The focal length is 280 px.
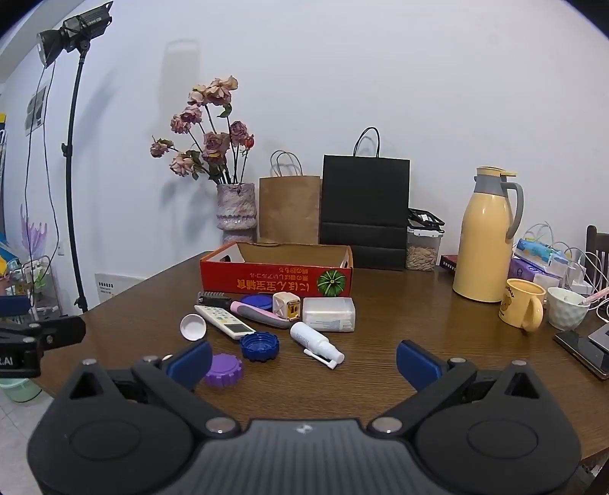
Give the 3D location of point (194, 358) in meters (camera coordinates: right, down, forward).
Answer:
(-0.046, 0.035, 0.108)

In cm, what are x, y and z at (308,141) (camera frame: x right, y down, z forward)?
(0.7, -43.6, 85.4)

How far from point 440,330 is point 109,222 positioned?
4.557 ft

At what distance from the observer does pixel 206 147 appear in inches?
27.87

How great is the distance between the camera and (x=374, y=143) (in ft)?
2.683

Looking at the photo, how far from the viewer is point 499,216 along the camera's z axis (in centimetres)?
50.8

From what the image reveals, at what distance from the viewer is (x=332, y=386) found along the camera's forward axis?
0.322m

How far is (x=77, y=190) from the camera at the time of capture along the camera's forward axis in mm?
1087

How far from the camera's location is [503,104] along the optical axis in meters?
0.669

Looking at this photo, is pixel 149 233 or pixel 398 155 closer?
pixel 398 155

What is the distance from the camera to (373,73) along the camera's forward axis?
0.739m

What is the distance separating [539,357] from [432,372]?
17.13 inches

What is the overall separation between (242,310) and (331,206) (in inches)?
17.87

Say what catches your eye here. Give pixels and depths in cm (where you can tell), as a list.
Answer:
- cube charger (286, 304): 46.9 cm
- phone (582, 352)
- white remote (225, 321): 43.0 cm
- yellow mug (523, 308): 42.3 cm
- white cap (193, 326): 41.2 cm
- clear plastic box (329, 313)

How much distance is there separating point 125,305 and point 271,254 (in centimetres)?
42.5

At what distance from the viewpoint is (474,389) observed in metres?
0.074

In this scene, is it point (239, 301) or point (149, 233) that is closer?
point (239, 301)

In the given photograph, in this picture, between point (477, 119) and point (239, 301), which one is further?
point (477, 119)
